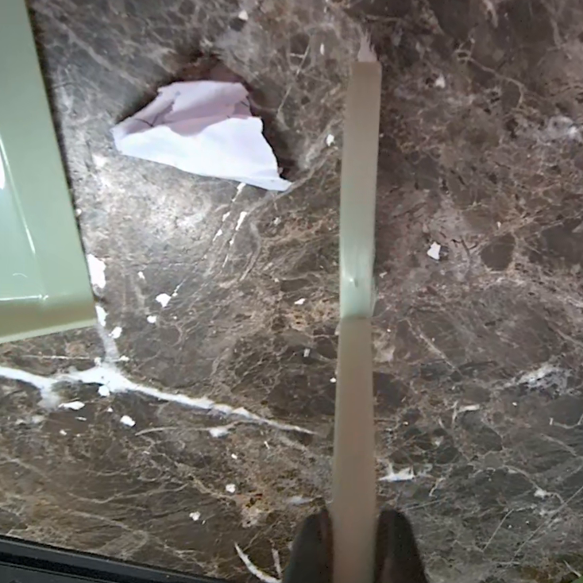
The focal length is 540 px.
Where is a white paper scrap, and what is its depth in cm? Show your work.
Position in the image: (197, 129)
Endpoints: (197, 173), (216, 81)
Size in pixels = sqrt((216 - 197)^2 + (173 - 81)^2) = 94 px
Real size ≈ 3.2 cm
Depth = focal length * real size / size in pixels = 540 * 3.2 / 94 = 18.4 cm
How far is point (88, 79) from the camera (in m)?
0.177
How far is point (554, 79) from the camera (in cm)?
20.3
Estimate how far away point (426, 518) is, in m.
0.318
